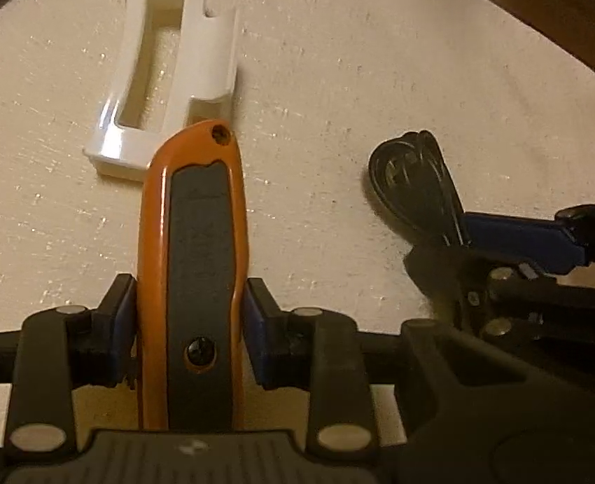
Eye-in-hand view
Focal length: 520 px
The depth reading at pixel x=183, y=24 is 16.8 centimeters.
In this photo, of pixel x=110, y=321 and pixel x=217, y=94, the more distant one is pixel x=217, y=94.
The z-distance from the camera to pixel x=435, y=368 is 8.5 centimeters.
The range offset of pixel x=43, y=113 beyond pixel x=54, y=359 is 9.8 centimeters.
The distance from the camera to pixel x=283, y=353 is 11.0 centimeters.
